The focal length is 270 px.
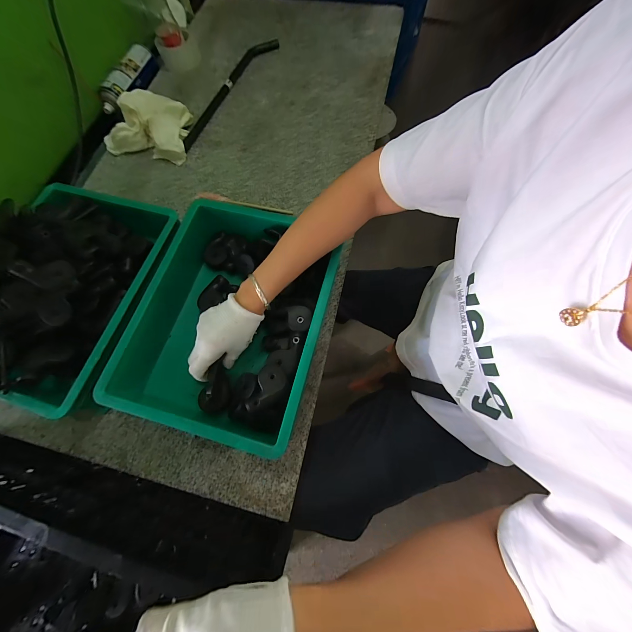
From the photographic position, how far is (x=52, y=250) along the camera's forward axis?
1.260 ft

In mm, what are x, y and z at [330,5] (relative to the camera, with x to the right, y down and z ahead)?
(39, -811, 694)

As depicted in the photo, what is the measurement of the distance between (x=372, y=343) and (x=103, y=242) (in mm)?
1003

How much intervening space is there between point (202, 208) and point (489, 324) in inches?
17.51

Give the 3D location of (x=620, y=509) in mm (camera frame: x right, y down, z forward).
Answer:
(208, 132, 181)

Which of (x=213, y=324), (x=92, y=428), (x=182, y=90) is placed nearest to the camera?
(x=213, y=324)

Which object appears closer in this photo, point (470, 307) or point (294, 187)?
point (470, 307)

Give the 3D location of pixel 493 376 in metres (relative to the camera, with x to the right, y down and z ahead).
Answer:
(0.173, 0.059, 0.259)

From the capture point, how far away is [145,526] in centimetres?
30.9

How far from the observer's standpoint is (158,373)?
1.363 feet

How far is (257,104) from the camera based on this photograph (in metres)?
0.63

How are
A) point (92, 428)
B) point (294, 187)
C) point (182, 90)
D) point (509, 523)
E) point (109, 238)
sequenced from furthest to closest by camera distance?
point (182, 90), point (294, 187), point (109, 238), point (92, 428), point (509, 523)

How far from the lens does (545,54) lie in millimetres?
195

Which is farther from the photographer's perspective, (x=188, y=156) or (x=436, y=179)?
(x=188, y=156)

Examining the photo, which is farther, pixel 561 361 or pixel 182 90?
pixel 182 90

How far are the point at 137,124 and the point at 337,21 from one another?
22.55 inches

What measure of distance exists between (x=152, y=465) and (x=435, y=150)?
53.6cm

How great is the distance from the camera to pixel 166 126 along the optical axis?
56.3 cm

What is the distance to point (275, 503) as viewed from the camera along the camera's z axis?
36.6 cm

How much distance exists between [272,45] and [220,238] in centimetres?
59.3

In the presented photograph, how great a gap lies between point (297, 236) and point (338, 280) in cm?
15.1

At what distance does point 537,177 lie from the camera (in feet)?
0.70

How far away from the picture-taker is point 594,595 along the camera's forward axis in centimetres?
18.9
